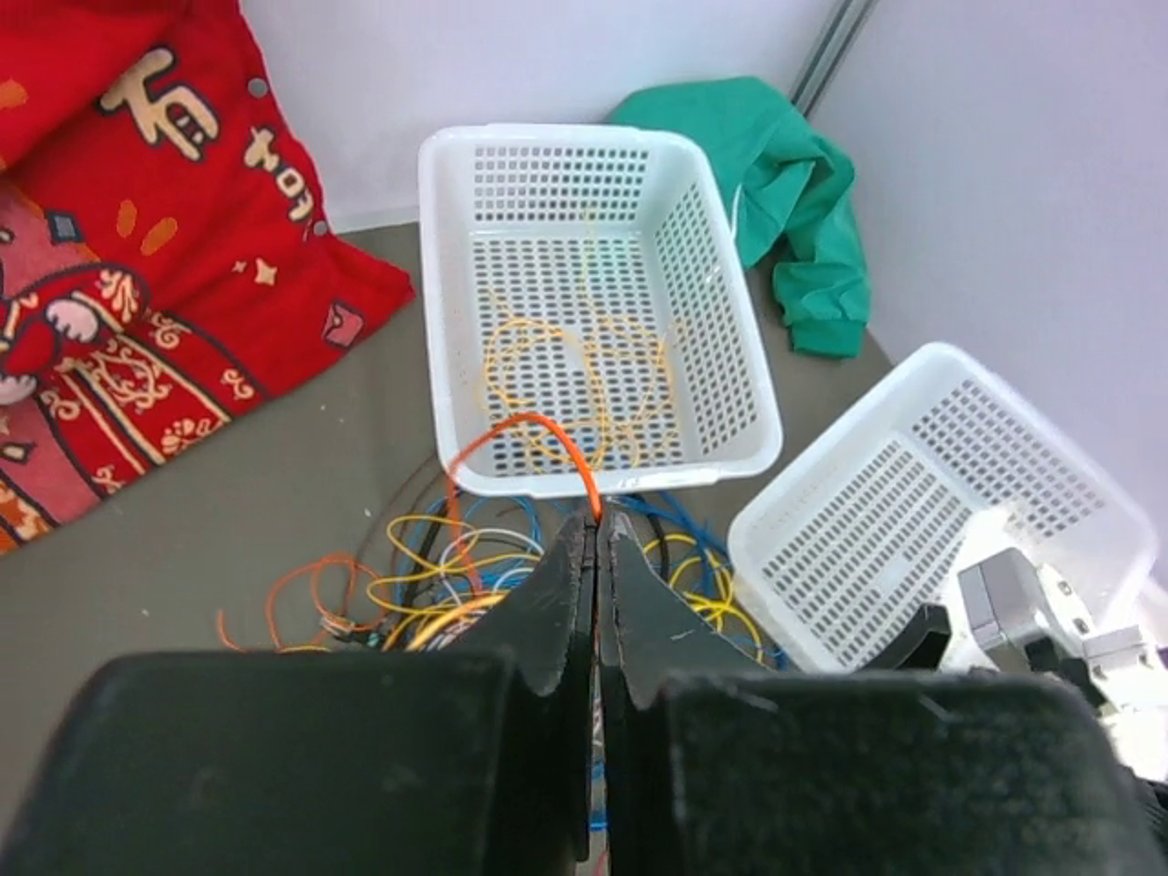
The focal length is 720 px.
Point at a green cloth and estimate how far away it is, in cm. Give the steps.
Pixel: (760, 146)
Edges: (682, 84), (869, 312)
Span in the image = sqrt((869 - 682)^2 + (312 - 84)^2) = 295 px
Physical span: about 31.6 cm
Depth = focal length * physical span / span in the image = 720 * 31.6 / 295 = 77.1 cm
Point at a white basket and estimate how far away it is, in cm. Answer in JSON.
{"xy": [577, 227], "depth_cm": 72.9}
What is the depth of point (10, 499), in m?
0.493
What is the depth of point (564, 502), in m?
0.626
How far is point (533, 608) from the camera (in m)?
0.094
